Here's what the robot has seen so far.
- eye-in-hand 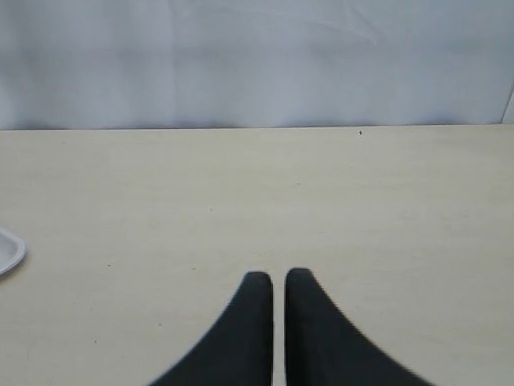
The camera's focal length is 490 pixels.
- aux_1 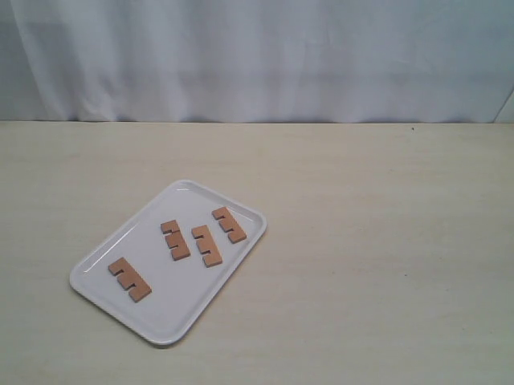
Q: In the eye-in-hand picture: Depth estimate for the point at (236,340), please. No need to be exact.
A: As far as I can tell, the point at (236,340) is 83 millimeters from the camera.
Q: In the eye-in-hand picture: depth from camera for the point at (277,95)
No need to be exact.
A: The range from the camera to the point at (277,95) is 688 millimeters.
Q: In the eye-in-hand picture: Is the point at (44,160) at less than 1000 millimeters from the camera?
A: yes
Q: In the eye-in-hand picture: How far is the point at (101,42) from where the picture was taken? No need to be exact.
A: The distance between the lens and the point at (101,42) is 648 millimeters.
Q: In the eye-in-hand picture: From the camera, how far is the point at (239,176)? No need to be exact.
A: Seen from the camera, the point at (239,176) lies at a depth of 589 millimeters.
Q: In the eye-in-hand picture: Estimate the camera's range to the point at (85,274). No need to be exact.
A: Looking through the camera, the point at (85,274) is about 434 millimeters away.
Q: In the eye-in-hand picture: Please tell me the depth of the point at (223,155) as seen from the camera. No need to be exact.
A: Seen from the camera, the point at (223,155) lies at a depth of 638 millimeters.
